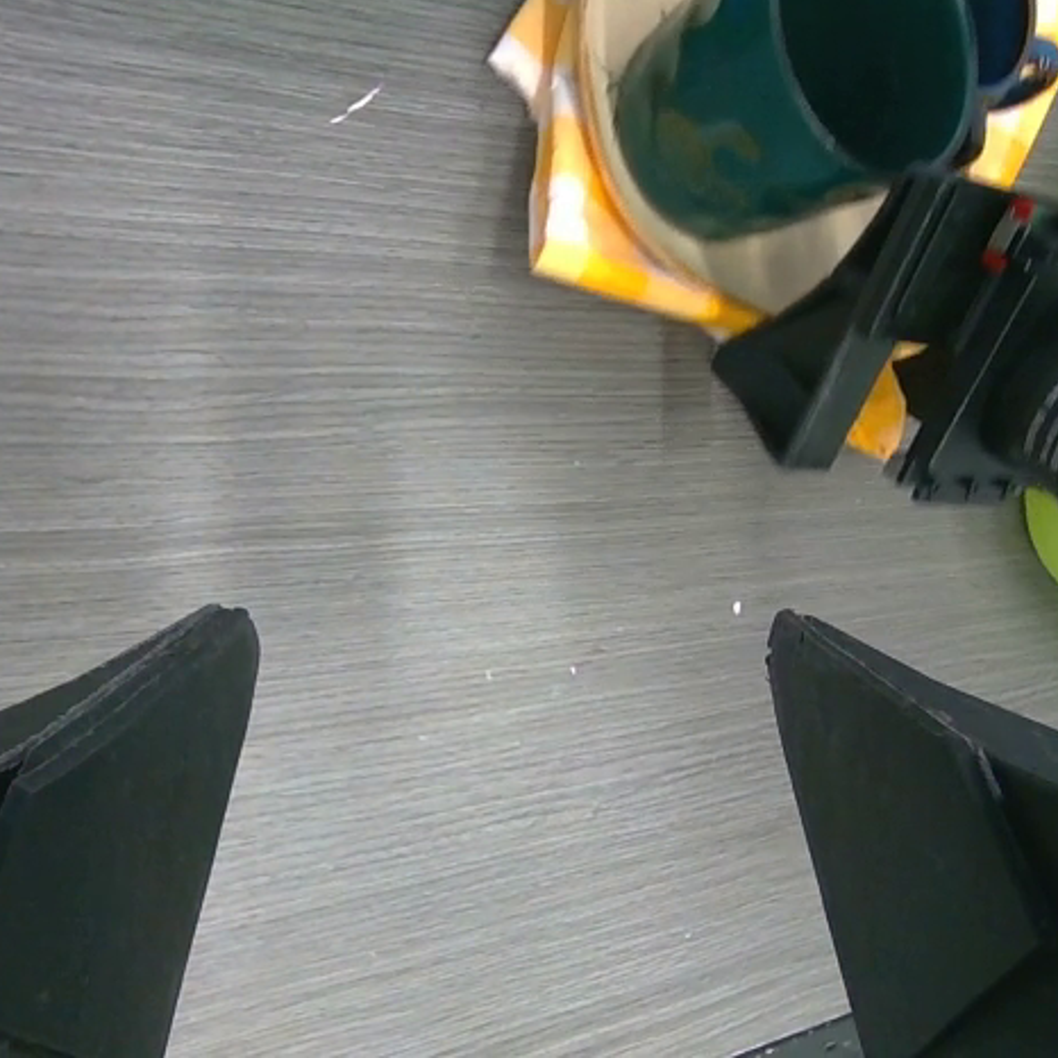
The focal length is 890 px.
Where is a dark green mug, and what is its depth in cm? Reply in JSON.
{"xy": [793, 87], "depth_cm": 23.9}
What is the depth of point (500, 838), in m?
0.325
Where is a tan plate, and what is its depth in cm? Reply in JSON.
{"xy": [763, 269], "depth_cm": 33.7}
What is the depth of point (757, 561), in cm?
37.6
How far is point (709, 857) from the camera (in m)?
0.366
